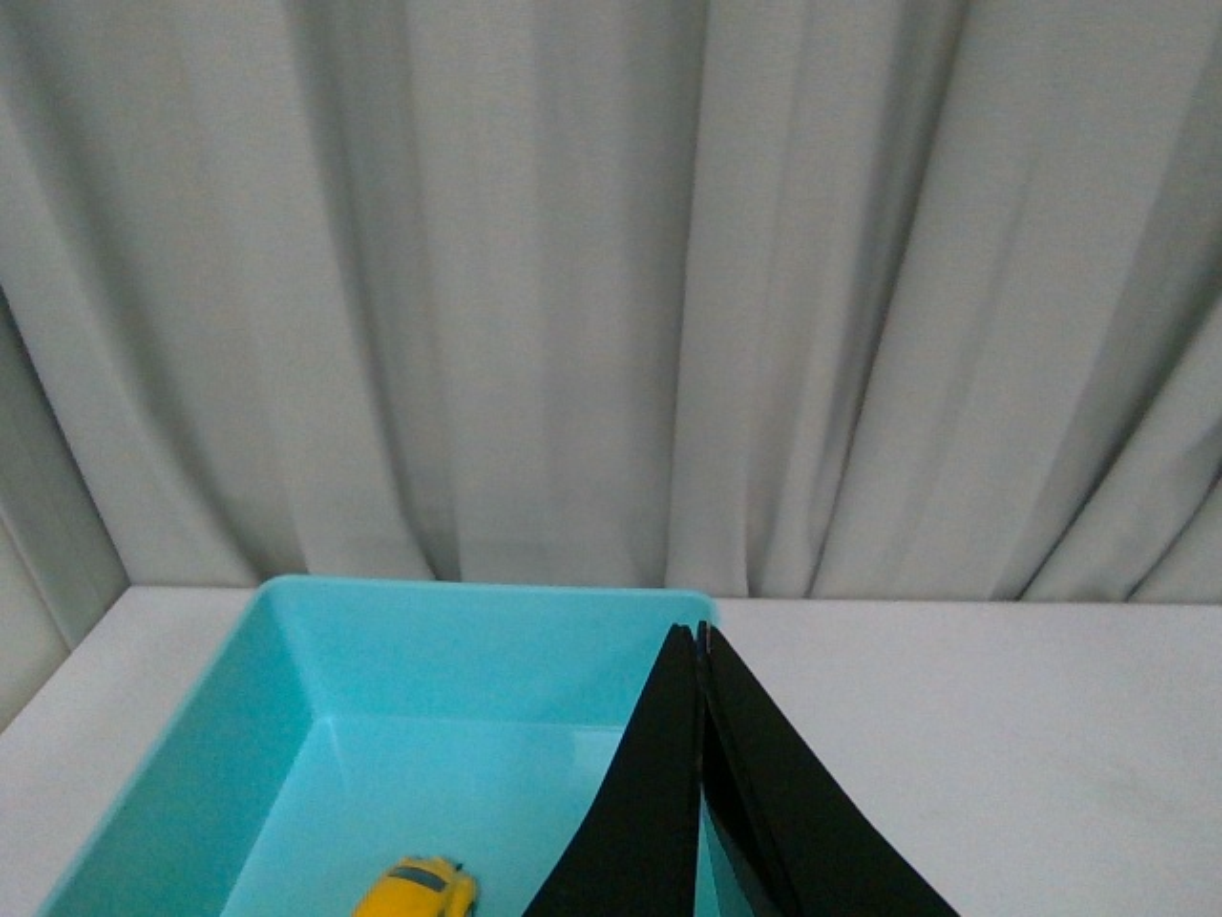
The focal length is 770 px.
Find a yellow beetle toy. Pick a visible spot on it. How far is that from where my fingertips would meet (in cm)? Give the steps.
Where the fingertips would meet: pixel (677, 630), depth: about 10.2 cm
Yellow beetle toy: pixel (417, 891), depth: about 32.9 cm
Forward = object depth - fingertip depth = 32.9 - 10.2 = 22.7 cm
Right of the fingertips: about -9.3 cm
Down from the fingertips: about 16.2 cm
Distance = sqrt(forward^2 + right^2 + down^2) = sqrt(22.7^2 + (-9.3)^2 + 16.2^2) = 29.4 cm
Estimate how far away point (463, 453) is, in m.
0.46
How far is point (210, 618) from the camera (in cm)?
52.9
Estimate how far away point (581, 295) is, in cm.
40.9
